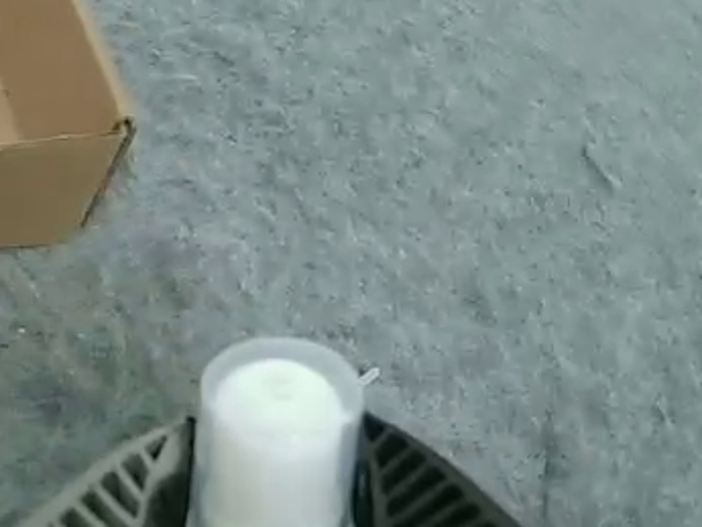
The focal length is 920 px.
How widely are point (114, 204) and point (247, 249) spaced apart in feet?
0.130

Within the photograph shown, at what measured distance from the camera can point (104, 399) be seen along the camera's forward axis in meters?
0.229

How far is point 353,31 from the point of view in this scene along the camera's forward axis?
1.102 ft

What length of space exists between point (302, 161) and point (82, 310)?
9.0 centimetres

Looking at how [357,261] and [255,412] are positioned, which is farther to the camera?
[357,261]

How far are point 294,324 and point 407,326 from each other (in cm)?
3.9

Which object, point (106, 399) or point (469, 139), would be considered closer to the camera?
point (106, 399)

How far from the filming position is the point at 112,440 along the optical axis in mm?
225

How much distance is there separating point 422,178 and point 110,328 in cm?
12.5

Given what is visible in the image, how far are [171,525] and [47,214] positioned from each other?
0.470 feet

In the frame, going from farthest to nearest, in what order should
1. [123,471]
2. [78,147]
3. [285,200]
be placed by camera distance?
[285,200] > [78,147] > [123,471]

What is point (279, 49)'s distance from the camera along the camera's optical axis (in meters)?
0.315

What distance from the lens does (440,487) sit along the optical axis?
10.8 cm

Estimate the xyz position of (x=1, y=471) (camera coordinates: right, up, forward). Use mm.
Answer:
(-81, -48, 210)

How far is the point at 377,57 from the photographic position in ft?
1.099

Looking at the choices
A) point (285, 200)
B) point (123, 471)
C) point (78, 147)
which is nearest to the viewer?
point (123, 471)

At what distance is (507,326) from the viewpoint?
11.96 inches

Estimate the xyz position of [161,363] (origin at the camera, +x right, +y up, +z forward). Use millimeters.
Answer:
(-50, -26, 241)

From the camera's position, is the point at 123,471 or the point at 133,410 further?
the point at 133,410

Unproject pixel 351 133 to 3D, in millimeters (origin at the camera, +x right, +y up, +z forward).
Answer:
(0, 43, 310)

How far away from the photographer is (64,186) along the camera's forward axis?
9.06 inches

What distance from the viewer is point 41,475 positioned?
0.214 m

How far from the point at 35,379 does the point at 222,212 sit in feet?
0.250
